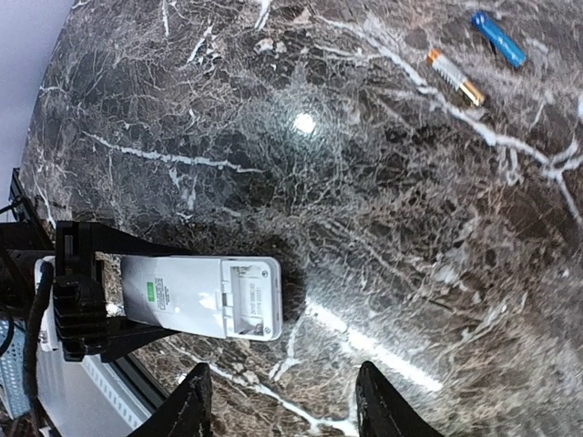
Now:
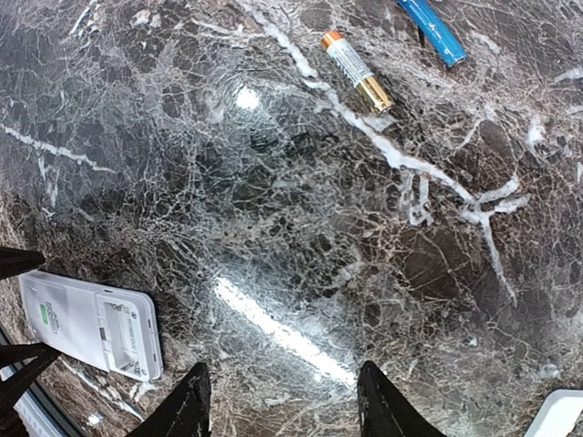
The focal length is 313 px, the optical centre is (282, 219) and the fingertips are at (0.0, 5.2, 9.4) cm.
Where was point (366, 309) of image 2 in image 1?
[486, 254]
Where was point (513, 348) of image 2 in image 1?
out of view
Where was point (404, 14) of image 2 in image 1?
[478, 32]
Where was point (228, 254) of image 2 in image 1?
[375, 225]
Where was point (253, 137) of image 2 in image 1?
[387, 132]
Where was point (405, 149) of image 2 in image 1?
[497, 131]
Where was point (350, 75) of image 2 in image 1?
[451, 81]
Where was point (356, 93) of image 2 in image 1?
[457, 94]
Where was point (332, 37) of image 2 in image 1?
[434, 54]
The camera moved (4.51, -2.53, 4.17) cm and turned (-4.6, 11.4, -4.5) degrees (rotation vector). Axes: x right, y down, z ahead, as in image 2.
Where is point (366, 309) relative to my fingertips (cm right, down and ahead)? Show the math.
Same point in image 1: (486, 254)
Lens distortion: significant, but it mostly cancels in the depth
With the camera's turn undone = (486, 254) rotated by (4.6, -11.4, 4.5) degrees = (404, 238)
Parallax in y = 238 - 309 = -71 px
Pixels from centre = 238 - 219 = 19 px
Depth = (focal length * move down - pixels from centre * move ahead) / parallax = (313 * (-2.53) - 19 * 4.17) / (-71) = (-791.89 - 79.23) / (-71) = -871.12 / (-71) = 12.3 cm
Right of the camera: about 3.5 cm
Down from the camera: about 3.8 cm
From the fingertips = (right, down, depth) - fingertips = (3.5, 3.8, 12.3) - (0.0, 5.2, 9.4) = (3.5, -1.4, 2.9) cm
Would closing now pinch that exact spot? no
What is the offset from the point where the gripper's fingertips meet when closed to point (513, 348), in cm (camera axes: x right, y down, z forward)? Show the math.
Same point in image 1: out of view, so can't triangulate
Depth: about 11.3 cm
Right of the camera: about 11.1 cm
Down from the camera: about 6.2 cm
From the fingertips = (right, down, depth) - fingertips = (11.1, 6.2, 11.3) - (0.0, 5.2, 9.4) = (11.1, 1.0, 1.9) cm
Would closing now pinch that exact spot? no
